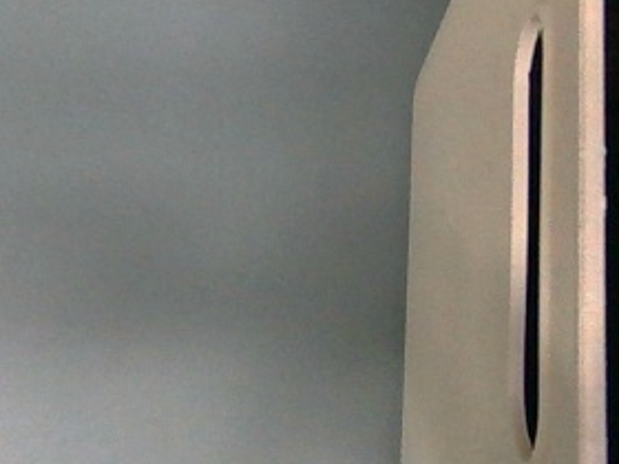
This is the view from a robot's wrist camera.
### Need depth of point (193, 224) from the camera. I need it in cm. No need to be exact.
About 33 cm

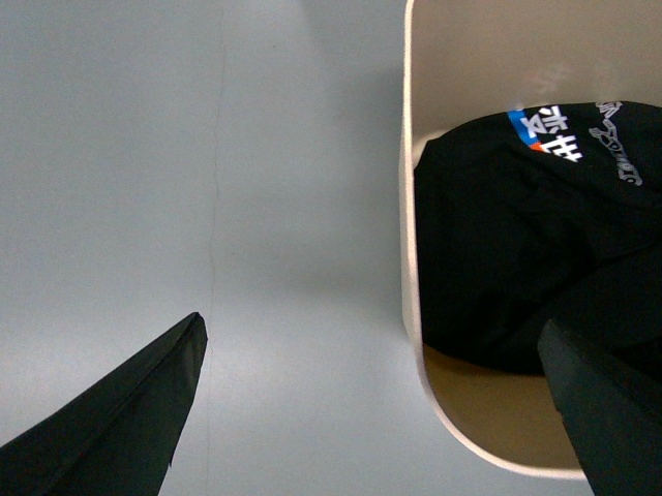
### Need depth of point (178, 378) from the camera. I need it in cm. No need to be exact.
About 9 cm

